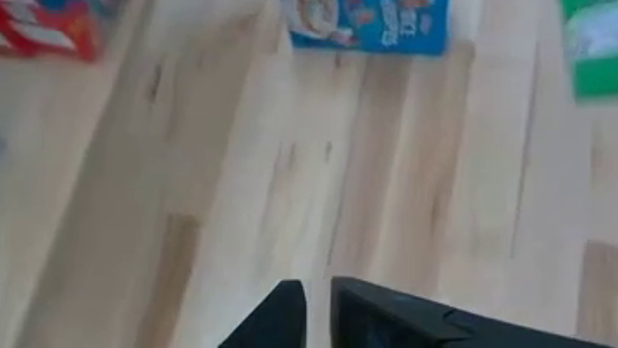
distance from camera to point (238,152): 17.5 in
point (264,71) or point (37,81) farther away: point (264,71)
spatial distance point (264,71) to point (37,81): 7.9 in
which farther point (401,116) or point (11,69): point (401,116)
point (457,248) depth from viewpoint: 15.5 in
